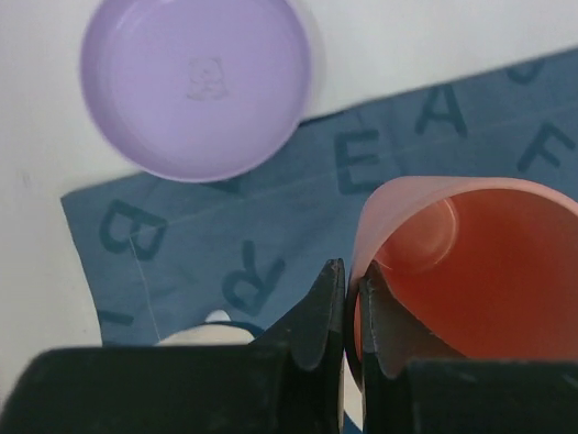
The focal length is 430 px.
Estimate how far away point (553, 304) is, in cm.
15.4
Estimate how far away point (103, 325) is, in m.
0.378
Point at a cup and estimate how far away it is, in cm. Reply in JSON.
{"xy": [488, 270], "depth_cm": 19.0}
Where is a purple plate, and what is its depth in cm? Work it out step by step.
Pixel: (197, 67)
Endpoints: (81, 70), (310, 70)
Apparent size = 310 - 81 = 229 px
Actual size ≈ 20.3 cm
Depth = focal length * actual size / apparent size = 430 * 20.3 / 229 = 38.1 cm
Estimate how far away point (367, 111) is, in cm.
39.9
